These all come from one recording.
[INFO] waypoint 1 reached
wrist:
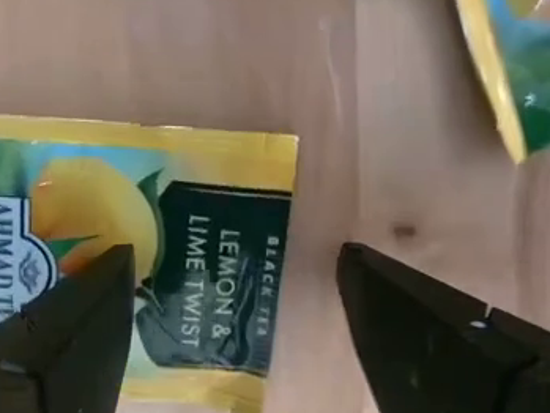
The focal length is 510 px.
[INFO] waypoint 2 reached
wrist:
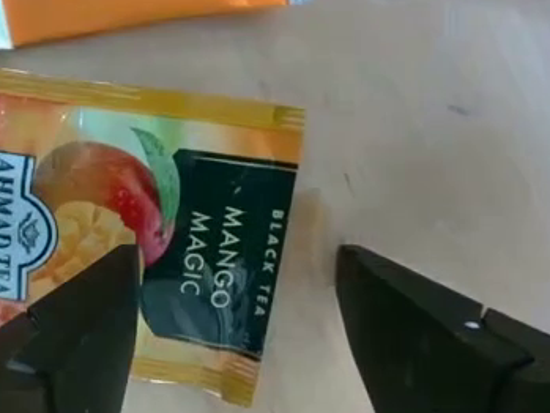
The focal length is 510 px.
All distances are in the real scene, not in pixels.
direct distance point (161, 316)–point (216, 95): 2 inches
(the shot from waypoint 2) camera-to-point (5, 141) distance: 4 inches
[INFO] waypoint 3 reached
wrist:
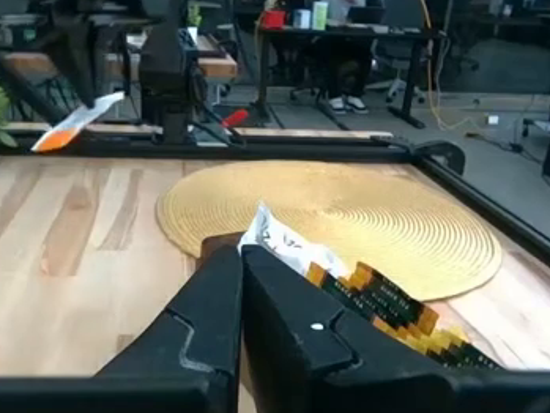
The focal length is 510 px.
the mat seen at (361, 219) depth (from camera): 23 inches
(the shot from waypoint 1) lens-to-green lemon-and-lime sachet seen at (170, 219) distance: 4 inches
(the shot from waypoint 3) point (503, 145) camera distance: 163 inches
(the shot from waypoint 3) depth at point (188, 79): 27 inches
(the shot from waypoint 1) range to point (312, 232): 4 inches
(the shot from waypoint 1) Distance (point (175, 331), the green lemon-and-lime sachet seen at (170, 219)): 1 inch
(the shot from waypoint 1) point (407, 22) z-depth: 4 inches
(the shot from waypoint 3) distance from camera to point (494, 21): 168 inches
